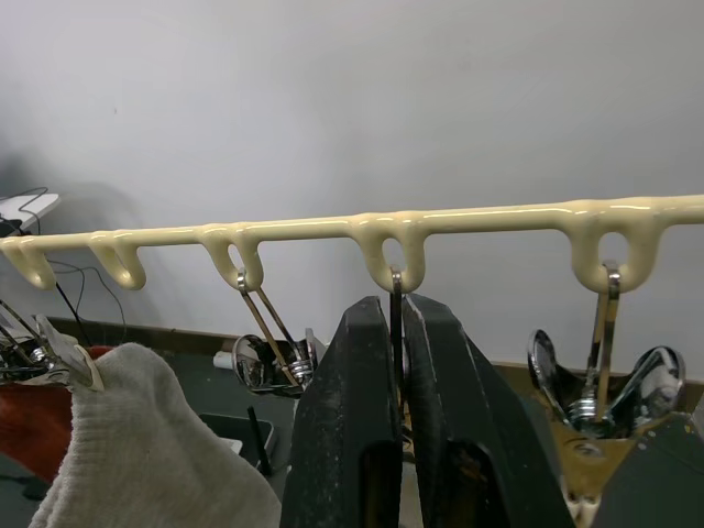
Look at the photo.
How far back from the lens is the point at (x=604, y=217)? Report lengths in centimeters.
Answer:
10.8 cm
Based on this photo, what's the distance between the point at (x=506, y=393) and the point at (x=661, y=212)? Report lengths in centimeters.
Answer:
7.4 cm
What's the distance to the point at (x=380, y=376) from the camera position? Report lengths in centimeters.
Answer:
6.9 cm
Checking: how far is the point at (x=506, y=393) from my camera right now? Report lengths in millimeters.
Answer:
68 mm
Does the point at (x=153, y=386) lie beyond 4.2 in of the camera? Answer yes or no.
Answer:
Yes
